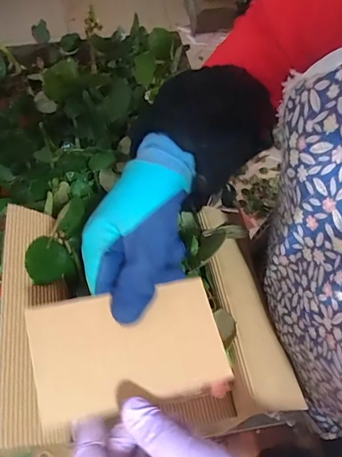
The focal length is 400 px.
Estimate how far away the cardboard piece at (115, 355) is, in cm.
28.6
